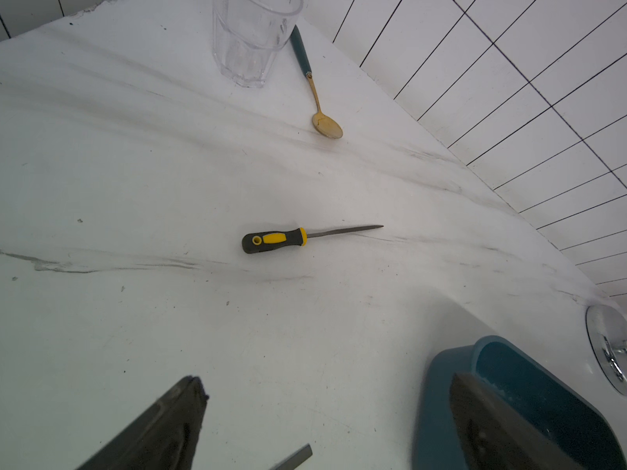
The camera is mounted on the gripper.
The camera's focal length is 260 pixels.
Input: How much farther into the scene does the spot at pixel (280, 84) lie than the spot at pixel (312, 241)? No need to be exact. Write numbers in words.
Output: Six centimetres.
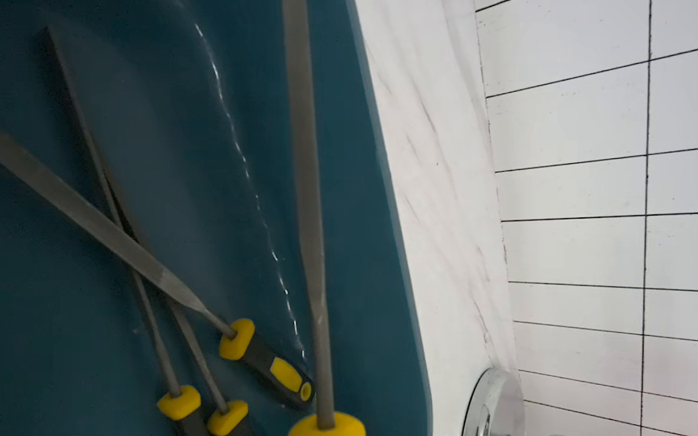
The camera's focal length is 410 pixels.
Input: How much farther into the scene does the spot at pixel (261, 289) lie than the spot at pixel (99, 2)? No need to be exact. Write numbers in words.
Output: Five centimetres.
